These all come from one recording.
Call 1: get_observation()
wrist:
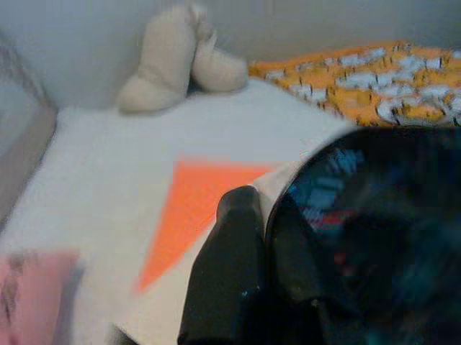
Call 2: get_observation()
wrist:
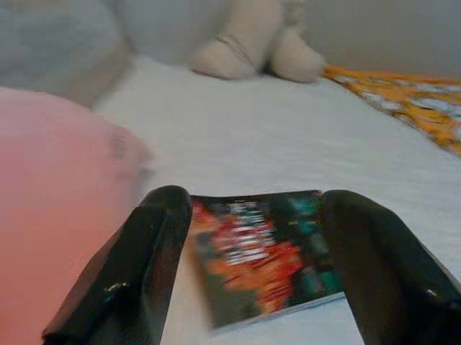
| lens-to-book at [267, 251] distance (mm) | 289 |
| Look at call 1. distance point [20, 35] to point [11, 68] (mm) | 144 |
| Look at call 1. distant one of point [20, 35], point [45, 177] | point [20, 35] |
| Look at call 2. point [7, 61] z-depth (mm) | 403 |
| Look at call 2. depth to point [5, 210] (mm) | 151 |
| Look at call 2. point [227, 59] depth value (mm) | 917 |
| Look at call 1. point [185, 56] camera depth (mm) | 925 |
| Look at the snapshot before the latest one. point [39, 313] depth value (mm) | 279 |
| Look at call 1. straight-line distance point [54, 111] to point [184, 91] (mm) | 431 |
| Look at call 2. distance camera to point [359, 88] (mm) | 1008 |
